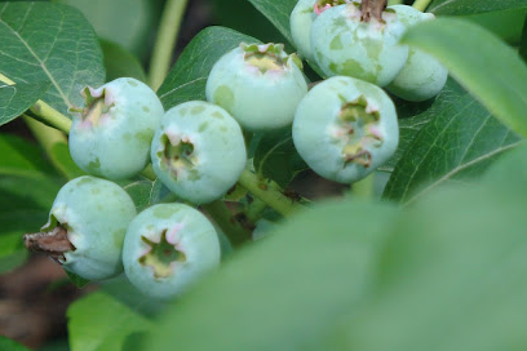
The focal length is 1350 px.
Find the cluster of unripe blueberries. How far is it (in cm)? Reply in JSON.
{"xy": [218, 141], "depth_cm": 14.9}
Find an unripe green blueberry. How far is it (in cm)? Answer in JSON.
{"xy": [87, 227], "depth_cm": 15.2}
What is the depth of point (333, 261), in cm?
11.2
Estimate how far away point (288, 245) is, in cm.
11.1
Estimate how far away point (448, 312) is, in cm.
10.6
